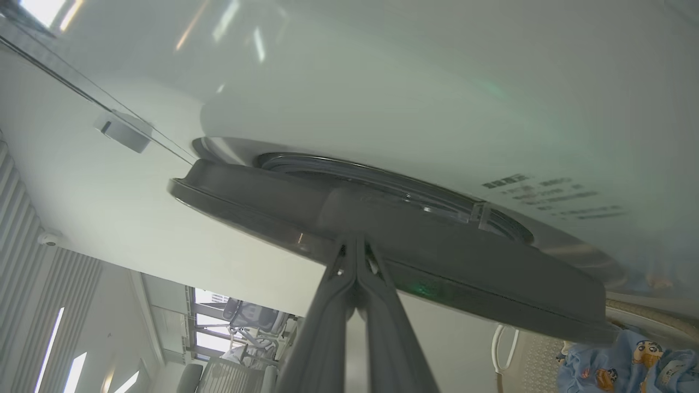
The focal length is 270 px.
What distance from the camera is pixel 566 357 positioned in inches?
16.67

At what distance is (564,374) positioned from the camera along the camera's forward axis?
415mm

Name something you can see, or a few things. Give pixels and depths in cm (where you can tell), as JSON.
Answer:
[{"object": "basket", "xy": [523, 355]}, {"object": "washing machine door", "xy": [436, 256]}, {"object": "clothes", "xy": [628, 365], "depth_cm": 36.9}]

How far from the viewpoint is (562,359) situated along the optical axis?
1.403 feet

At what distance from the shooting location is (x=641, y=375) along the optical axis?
1.098 ft
